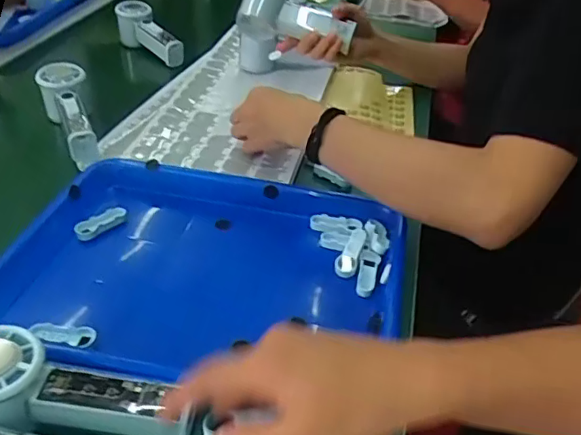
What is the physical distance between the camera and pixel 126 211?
52.5 centimetres

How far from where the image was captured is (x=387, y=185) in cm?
45.4

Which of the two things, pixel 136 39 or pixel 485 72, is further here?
pixel 136 39

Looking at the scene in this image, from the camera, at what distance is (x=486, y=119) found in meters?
0.658

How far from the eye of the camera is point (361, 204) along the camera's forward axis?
0.536 meters

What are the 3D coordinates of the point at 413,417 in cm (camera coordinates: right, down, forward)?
(6.2, 10.2, 27.4)

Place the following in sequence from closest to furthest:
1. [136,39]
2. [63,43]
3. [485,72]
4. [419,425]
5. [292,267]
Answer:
[419,425] < [292,267] < [485,72] < [136,39] < [63,43]

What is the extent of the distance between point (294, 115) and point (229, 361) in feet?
0.963

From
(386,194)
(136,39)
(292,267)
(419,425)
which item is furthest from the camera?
(136,39)

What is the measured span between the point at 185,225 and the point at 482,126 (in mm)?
391

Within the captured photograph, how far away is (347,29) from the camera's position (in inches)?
26.63

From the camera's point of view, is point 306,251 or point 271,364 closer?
point 271,364

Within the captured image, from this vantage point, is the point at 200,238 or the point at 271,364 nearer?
the point at 271,364

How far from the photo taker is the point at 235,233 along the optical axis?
52.6cm

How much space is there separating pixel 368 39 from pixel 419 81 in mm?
126

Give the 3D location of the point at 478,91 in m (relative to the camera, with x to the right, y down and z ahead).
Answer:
(0.222, -0.149, 0.635)

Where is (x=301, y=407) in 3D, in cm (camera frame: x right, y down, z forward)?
(0.6, 9.5, 26.8)

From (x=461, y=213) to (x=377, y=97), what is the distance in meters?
0.359

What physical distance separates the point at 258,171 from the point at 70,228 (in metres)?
0.206

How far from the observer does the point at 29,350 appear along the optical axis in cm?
34.4

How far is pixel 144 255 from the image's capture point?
50.1 centimetres

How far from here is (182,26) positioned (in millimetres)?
1322

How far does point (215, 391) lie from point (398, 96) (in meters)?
0.602
